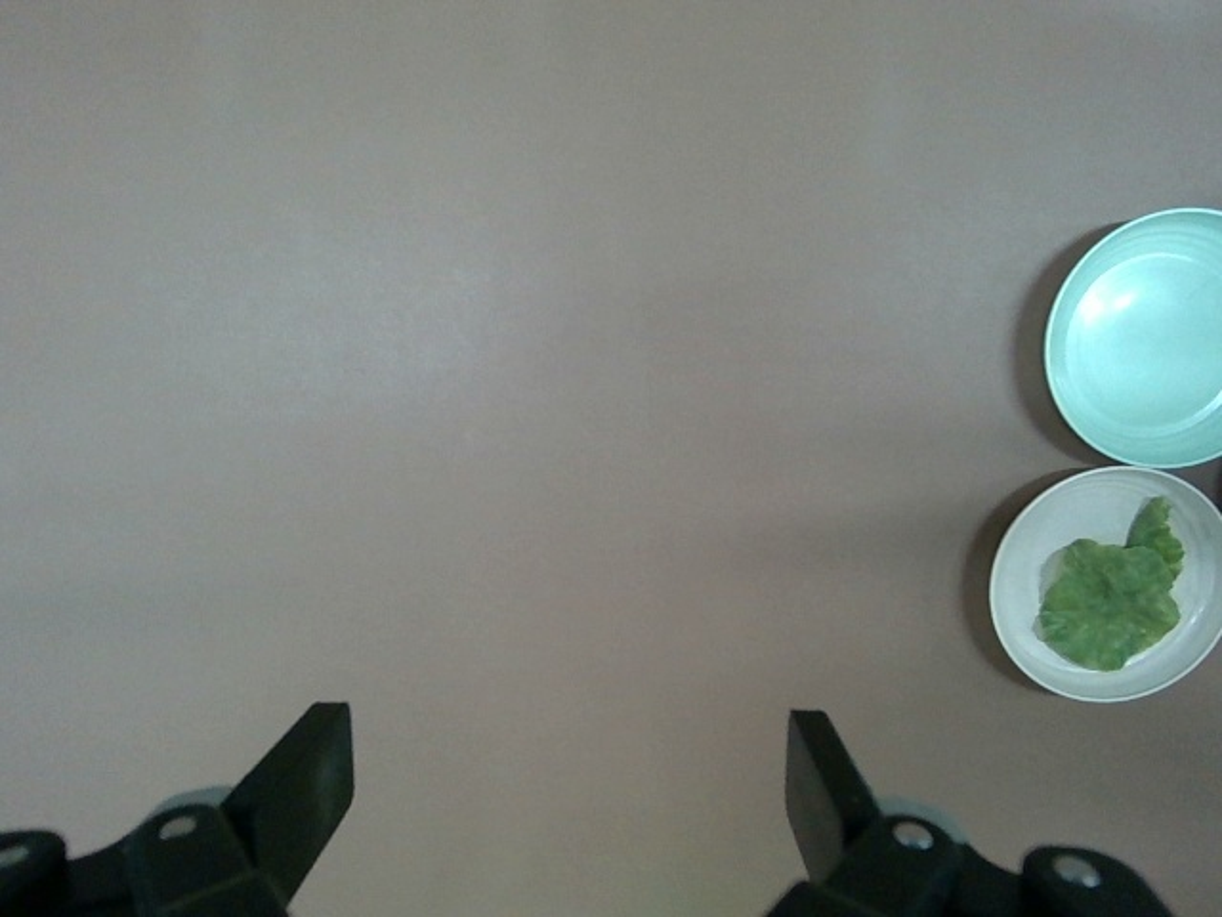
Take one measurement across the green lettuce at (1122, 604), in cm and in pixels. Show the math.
Physical size ≈ 10.6 cm
Edges: (1087, 539), (1146, 648)
Apparent size = sqrt((1146 - 1087)^2 + (648 - 539)^2) = 124 px
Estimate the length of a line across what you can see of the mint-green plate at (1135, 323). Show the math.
Physical size ≈ 18.5 cm
Edges: (1133, 222), (1133, 463)
Apparent size = 463 - 222 = 241 px
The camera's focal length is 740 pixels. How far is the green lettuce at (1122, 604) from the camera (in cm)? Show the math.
Distance = focal length * physical size / apparent size = 740 * 10.6 / 124 = 63.3 cm
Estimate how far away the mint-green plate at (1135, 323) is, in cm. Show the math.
Distance = focal length * physical size / apparent size = 740 * 18.5 / 241 = 56.8 cm
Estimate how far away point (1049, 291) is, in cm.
58.6
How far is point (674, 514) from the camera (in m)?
0.62
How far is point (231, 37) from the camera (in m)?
0.57
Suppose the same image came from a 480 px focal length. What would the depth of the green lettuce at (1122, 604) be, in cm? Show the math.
Distance = focal length * physical size / apparent size = 480 * 10.6 / 124 = 41.0 cm
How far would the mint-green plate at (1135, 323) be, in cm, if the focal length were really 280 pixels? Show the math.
Distance = focal length * physical size / apparent size = 280 * 18.5 / 241 = 21.5 cm
